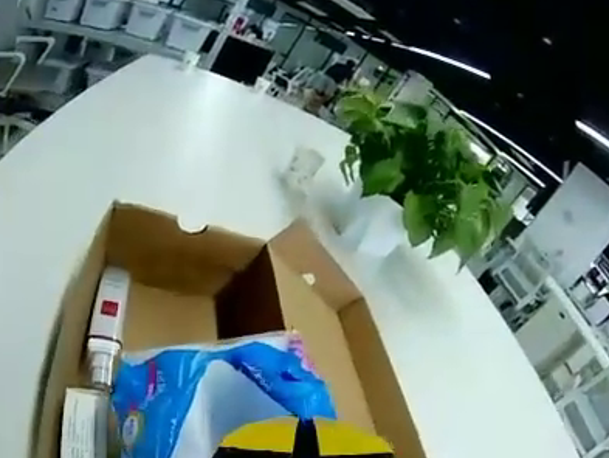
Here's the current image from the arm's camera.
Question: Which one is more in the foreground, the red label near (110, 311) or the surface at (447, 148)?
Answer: The red label near (110, 311).

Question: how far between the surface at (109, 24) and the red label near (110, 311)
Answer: About 219.1 cm.

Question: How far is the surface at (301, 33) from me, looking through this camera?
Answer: About 567.0 cm.

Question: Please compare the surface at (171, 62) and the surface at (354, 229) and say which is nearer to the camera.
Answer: The surface at (354, 229).

